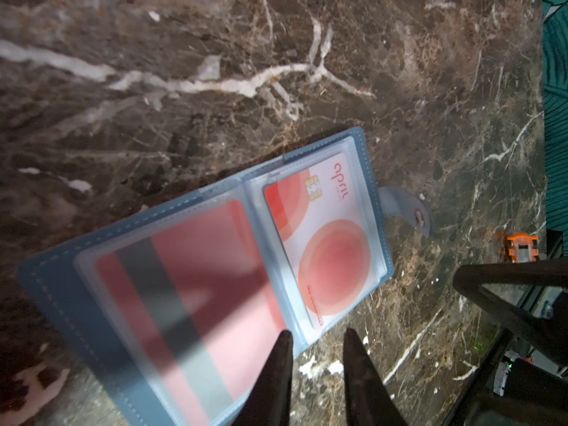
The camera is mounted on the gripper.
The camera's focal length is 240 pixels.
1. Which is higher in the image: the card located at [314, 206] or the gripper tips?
The card located at [314, 206].
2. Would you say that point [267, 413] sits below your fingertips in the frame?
Yes.
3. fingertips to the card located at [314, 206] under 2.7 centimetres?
No.
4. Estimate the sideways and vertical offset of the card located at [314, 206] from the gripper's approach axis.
0.1 centimetres right, 2.8 centimetres up.
